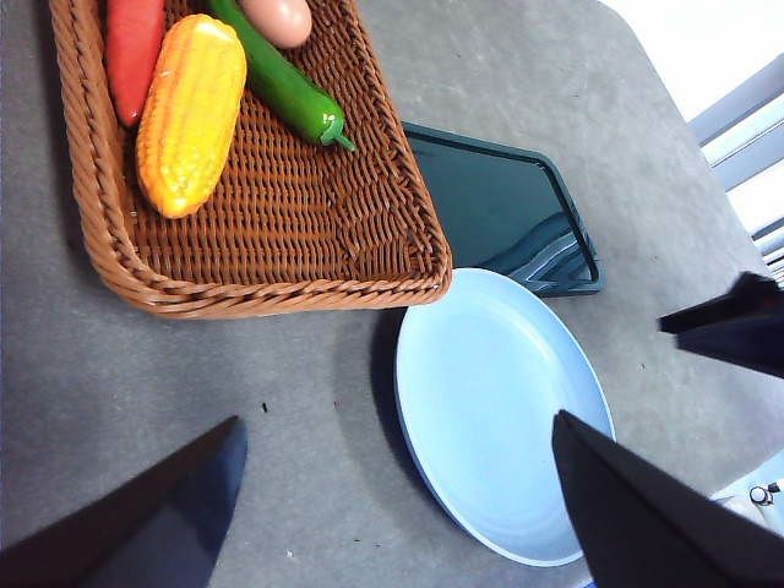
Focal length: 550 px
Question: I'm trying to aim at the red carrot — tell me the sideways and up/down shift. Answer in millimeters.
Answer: 146 left, 89 up

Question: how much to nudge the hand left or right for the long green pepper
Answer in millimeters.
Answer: 79 left

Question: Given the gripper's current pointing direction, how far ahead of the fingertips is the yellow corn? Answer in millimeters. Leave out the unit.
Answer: 194

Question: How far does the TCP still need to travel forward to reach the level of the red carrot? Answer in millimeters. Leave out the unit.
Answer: 226

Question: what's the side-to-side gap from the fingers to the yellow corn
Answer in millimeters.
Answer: 108 left

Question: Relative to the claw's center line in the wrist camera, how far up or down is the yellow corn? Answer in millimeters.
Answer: 58 up

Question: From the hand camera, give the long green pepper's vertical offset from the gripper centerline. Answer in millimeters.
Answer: 73 up

